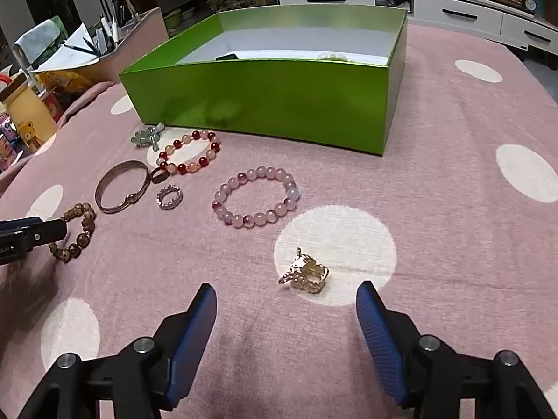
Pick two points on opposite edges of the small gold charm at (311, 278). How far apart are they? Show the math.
Physical size ~ 2.1 cm
Edges: (290, 266), (324, 286)
Size in the image = sqrt((324 - 290)**2 + (286 - 266)**2) = 39 px
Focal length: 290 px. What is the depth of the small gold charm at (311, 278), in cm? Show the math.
Depth = focal length * physical size / size in the image = 290 * 2.1 / 39 = 15.6 cm
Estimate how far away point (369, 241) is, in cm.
16.8
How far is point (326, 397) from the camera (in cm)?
11.8
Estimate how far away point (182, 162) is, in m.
0.24
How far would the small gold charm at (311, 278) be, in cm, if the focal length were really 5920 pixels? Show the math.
Depth = focal length * physical size / size in the image = 5920 * 2.1 / 39 = 318.8 cm
